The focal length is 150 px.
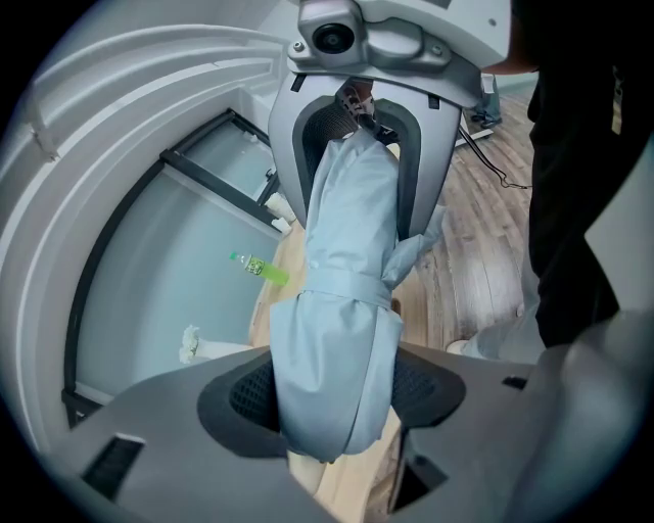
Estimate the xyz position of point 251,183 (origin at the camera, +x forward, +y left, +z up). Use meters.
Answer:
(1.226, 0.707, 0.732)

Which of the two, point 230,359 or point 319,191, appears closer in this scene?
point 230,359

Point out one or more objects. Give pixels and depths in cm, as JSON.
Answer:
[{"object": "umbrella", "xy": [343, 307], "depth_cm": 8.5}]

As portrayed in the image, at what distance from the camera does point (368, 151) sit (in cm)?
8.3

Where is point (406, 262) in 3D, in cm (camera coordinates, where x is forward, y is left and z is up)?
(9.9, -5.3, 0.1)

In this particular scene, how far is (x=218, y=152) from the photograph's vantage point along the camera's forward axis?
1.005 meters

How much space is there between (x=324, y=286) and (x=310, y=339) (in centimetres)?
3.2

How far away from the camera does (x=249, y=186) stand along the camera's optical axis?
1207 millimetres

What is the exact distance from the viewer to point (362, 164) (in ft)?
0.271

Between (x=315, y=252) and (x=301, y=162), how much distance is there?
5.8 centimetres

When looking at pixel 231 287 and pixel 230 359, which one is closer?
pixel 230 359

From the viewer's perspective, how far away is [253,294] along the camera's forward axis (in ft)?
3.536

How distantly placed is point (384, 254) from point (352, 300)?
3.7 cm

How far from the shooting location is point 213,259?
91.1 cm

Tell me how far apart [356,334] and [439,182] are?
97 millimetres

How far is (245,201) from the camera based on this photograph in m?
1.078

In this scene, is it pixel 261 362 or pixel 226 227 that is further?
pixel 226 227

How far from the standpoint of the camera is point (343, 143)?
85 millimetres
